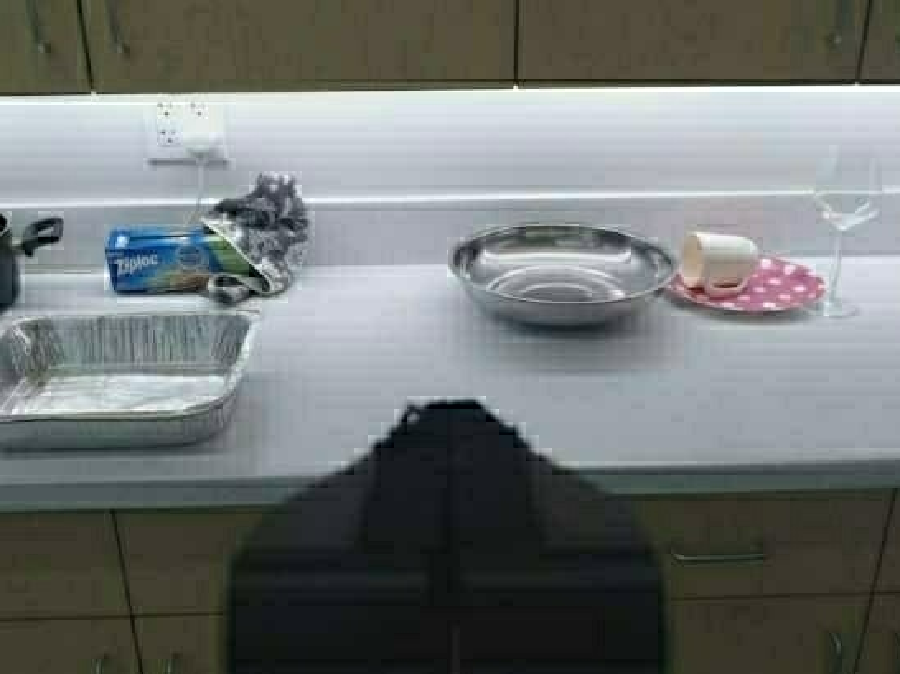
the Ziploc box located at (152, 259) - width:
0.3 feet
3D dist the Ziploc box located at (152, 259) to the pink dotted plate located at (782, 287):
2.7 feet
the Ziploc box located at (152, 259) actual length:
0.6 feet
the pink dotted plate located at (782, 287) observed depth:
4.6 feet
